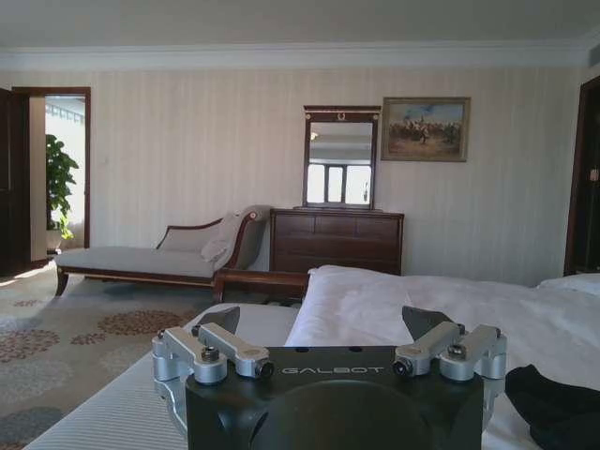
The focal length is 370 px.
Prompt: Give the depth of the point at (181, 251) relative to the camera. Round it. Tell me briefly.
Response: The camera is 3.7 metres from the point at (181, 251).

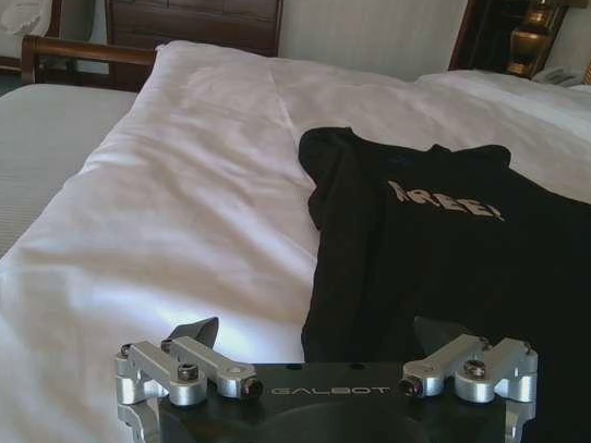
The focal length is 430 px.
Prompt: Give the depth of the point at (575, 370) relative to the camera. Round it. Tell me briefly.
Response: The camera is 0.3 metres from the point at (575, 370).

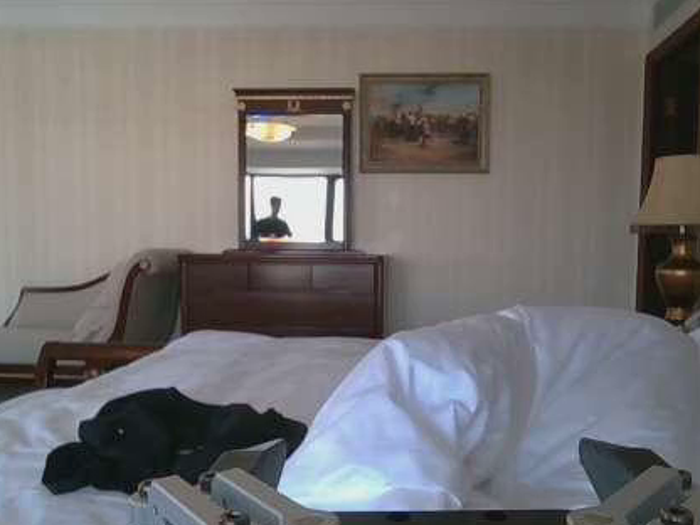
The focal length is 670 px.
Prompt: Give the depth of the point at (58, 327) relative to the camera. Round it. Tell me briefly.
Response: The camera is 4.2 metres from the point at (58, 327).

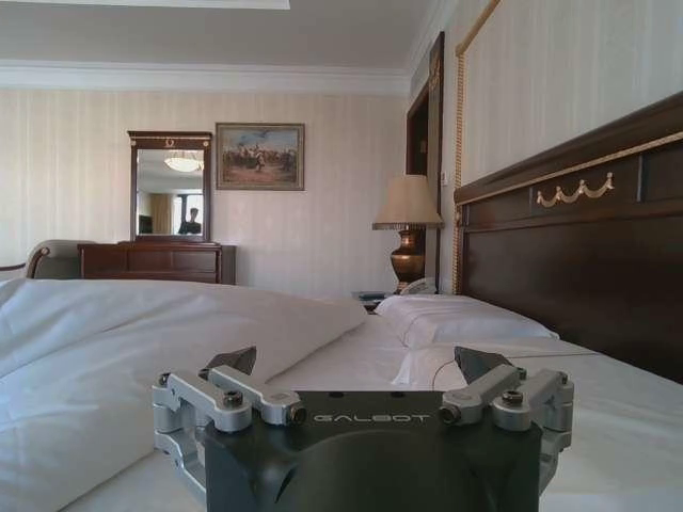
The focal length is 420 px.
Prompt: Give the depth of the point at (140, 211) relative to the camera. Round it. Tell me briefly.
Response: The camera is 3.7 metres from the point at (140, 211).

